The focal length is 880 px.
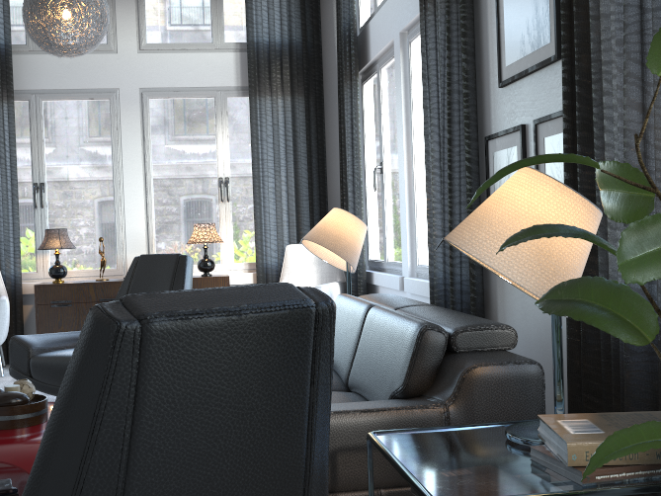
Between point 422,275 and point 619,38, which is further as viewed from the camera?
point 422,275

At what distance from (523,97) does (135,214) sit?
4.09m

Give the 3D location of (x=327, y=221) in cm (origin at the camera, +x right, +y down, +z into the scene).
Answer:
(-2, -13, 442)

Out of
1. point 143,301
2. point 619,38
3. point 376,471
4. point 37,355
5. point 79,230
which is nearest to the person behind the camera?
point 143,301

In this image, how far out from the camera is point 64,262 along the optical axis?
22.1 feet

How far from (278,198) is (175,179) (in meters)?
0.83

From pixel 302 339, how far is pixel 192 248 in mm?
5732

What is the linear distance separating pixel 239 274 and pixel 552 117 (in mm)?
4109

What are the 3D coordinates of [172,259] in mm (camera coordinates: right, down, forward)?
(-841, 61, 4639)

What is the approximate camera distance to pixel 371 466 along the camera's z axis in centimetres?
209

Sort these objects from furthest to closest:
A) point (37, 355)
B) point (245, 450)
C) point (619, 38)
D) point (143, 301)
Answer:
point (37, 355), point (619, 38), point (245, 450), point (143, 301)

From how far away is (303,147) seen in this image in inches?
272

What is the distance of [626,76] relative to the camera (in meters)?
2.33

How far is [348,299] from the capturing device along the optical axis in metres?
3.61

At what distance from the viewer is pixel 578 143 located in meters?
2.68

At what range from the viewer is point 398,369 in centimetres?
256

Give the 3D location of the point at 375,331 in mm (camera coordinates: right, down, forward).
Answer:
(153, 282, 2958)

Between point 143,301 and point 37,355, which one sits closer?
point 143,301

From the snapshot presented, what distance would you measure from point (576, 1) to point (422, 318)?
1085 mm

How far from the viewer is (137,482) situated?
1166 millimetres

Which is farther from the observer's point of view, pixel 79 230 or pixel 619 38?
pixel 79 230

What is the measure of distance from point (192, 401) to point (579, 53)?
193 centimetres

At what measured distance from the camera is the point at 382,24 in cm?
572
